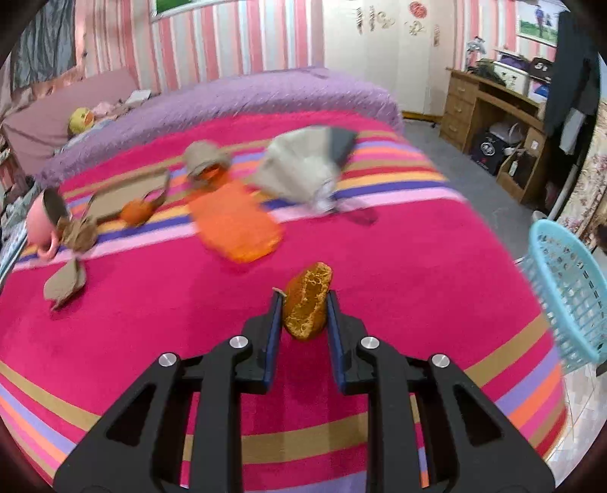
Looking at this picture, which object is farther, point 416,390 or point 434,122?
point 434,122

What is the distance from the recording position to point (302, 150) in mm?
217

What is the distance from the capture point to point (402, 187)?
0.773ft

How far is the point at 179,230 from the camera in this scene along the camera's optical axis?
20.2 centimetres

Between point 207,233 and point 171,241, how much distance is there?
0.038 m

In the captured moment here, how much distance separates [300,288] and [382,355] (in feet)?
0.178

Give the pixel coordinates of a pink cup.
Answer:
(42,224)

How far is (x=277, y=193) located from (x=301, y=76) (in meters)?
1.439

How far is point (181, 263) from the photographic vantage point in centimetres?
17.3

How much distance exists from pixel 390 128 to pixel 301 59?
8.513 feet

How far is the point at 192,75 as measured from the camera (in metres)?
2.012

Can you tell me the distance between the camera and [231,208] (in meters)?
0.216

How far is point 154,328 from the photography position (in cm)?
13.2

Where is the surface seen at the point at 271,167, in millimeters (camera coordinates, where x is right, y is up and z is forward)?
(-30, 71, 216)

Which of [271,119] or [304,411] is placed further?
[271,119]

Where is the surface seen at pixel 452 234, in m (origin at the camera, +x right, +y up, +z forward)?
(0.138, 0.007, 0.186)

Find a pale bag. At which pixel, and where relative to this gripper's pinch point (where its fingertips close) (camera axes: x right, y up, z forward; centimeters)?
(300,167), offset (-0.3, 10.2, 7.5)

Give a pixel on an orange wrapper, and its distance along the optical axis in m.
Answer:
[235,224], 0.199 m

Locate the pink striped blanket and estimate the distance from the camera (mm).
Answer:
(152, 322), 134 mm

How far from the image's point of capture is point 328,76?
3.870ft

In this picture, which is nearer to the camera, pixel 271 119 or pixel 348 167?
pixel 348 167
